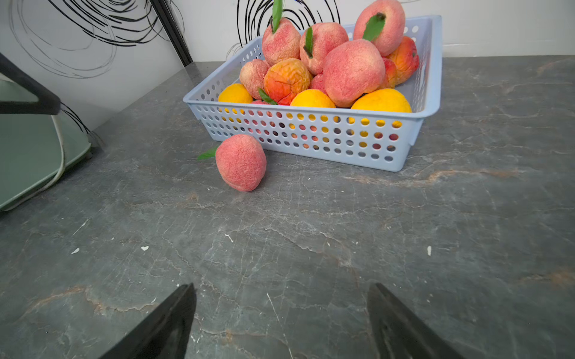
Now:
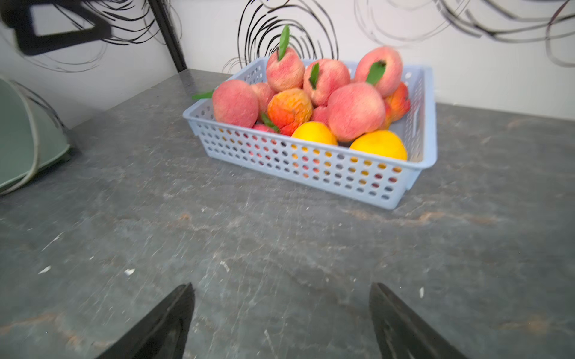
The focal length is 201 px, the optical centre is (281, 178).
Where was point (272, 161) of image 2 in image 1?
[271, 136]
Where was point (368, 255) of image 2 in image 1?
[372, 218]
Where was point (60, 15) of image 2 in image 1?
[73, 24]
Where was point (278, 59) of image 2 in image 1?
[273, 31]
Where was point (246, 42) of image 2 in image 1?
[245, 25]
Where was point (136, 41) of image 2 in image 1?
[142, 41]
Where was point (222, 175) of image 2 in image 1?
hidden
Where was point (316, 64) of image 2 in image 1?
[310, 29]
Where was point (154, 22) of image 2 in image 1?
[158, 20]
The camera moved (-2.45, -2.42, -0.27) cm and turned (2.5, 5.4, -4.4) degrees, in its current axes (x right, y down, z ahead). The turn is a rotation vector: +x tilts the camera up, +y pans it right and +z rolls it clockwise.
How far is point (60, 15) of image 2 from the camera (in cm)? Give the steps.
Same point in image 1: (73, 24)
Lens distortion: small, but non-square pixels can throw off triangulation
Depth: about 49.2 cm
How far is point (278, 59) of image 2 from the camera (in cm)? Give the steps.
Same point in image 1: (273, 31)
Lens distortion: small, but non-square pixels can throw off triangulation
Depth: about 34.6 cm
